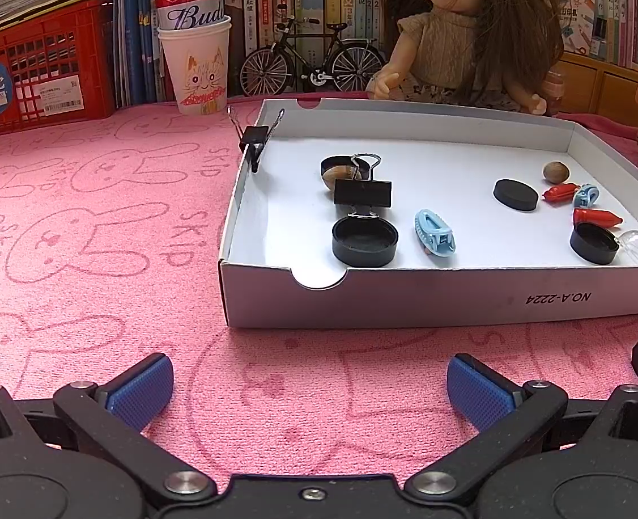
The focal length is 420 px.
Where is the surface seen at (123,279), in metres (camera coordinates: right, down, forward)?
(-0.100, 0.011, 0.202)

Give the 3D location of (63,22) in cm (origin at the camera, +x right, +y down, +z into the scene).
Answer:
(-29.0, -26.9, 35.9)

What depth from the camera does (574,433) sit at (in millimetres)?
85

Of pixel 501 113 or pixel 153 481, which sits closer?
pixel 153 481

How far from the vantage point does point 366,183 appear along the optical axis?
0.24m

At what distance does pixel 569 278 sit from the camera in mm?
164

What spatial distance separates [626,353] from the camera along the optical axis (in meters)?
0.17

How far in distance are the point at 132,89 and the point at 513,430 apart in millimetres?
515

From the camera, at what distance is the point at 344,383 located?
6.20 inches

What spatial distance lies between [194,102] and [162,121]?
0.129 ft

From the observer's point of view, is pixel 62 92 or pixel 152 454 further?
pixel 62 92

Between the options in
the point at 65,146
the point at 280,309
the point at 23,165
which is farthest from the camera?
the point at 65,146

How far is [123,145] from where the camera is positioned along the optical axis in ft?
1.16

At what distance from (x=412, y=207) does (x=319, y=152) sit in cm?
10.0

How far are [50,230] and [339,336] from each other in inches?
7.94

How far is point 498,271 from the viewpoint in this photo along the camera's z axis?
0.16m

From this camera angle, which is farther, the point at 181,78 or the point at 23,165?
the point at 181,78

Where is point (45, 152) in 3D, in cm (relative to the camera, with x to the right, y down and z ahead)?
(-27.6, -10.8, 35.3)

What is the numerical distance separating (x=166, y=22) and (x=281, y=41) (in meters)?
0.14

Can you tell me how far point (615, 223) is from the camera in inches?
9.91

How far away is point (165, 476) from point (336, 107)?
1.079 ft

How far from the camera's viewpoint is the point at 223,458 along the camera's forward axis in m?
0.13

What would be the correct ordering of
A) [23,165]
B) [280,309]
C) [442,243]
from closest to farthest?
[280,309]
[442,243]
[23,165]
